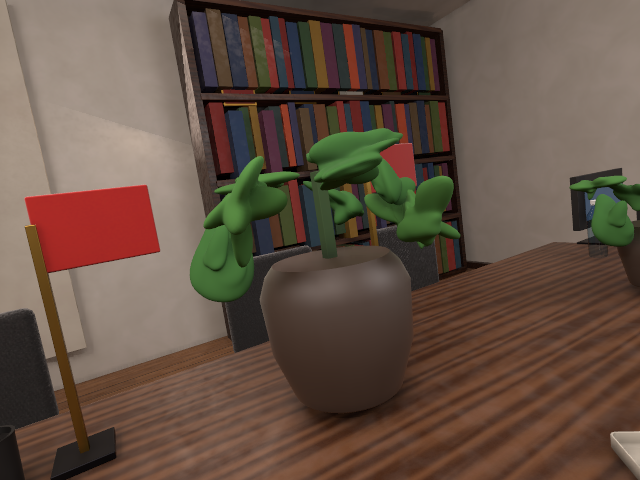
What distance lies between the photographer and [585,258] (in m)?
1.552

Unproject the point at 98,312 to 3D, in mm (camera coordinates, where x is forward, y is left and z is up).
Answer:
(3010, 1821, -596)

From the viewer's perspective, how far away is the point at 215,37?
9.746ft

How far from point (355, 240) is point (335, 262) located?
9.992 ft

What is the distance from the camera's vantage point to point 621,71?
10.115ft

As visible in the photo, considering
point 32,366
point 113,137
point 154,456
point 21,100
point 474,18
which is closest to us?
point 154,456

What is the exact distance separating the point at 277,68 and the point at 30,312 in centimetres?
267.2

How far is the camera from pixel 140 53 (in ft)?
10.207

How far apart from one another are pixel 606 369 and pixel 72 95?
3.594m

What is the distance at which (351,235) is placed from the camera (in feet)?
11.844

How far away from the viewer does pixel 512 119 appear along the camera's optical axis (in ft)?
12.935

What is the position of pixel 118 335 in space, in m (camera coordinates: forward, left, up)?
(3.087, 1.699, -0.805)

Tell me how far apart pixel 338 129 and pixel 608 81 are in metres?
2.371

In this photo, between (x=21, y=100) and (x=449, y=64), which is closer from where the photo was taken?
(x=21, y=100)

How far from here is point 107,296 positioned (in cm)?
303.9

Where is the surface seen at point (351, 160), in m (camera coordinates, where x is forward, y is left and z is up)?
(0.479, -0.041, 0.104)

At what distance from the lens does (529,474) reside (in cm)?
51.1

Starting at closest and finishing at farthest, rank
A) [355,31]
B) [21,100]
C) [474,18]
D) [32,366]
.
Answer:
[32,366]
[21,100]
[355,31]
[474,18]

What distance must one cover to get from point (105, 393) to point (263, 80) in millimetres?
2781

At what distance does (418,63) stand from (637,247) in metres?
3.636

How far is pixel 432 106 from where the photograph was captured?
13.749 ft

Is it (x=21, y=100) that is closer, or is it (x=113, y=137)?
(x=21, y=100)

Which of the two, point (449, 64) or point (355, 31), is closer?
point (355, 31)
